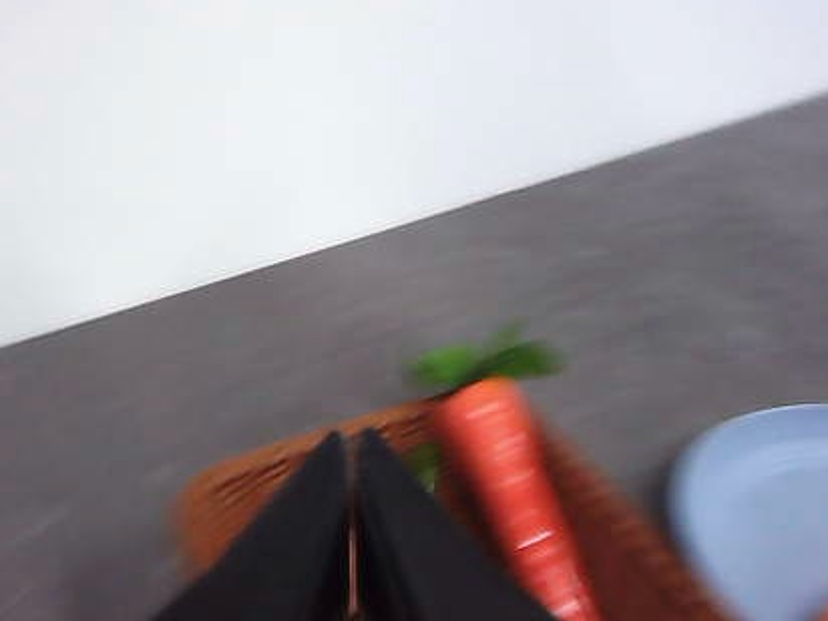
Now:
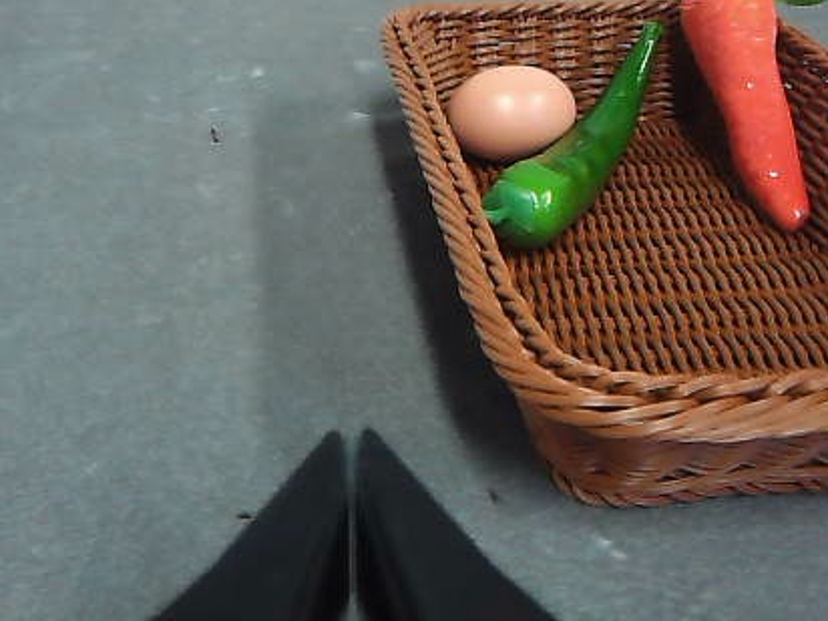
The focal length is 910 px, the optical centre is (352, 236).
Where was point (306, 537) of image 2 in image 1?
on the gripper
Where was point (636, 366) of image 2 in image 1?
out of view
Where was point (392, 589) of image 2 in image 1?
on the gripper
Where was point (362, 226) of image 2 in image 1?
out of view
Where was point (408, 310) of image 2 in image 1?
out of view
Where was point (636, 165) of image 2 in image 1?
hidden
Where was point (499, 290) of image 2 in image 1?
out of view
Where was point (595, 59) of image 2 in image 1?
hidden
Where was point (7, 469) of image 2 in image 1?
out of view
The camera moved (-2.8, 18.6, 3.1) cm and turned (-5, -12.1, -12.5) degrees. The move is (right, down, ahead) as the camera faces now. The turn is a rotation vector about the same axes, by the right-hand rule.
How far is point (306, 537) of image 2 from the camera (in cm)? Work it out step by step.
Match in image 1: it moves with the camera, so can't triangulate
Depth by eye ≈ 9.1 cm
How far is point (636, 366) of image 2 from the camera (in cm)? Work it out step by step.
Match in image 1: out of view, so can't triangulate
Depth by eye ≈ 31.0 cm
